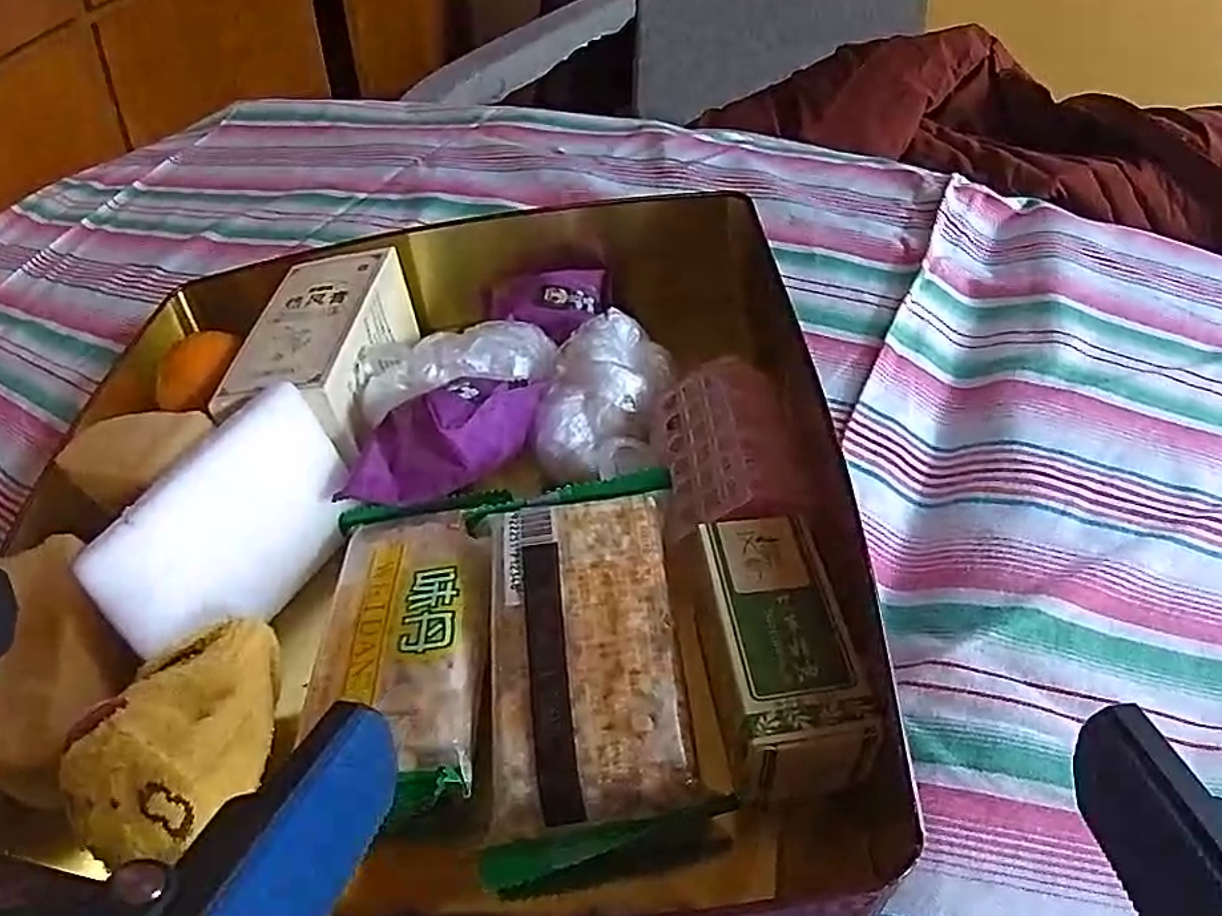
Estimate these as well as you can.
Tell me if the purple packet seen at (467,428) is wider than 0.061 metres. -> No
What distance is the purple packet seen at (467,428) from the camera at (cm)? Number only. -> 23.9
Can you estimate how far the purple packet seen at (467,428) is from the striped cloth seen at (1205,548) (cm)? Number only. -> 25.0
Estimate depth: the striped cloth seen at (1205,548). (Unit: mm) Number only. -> 253
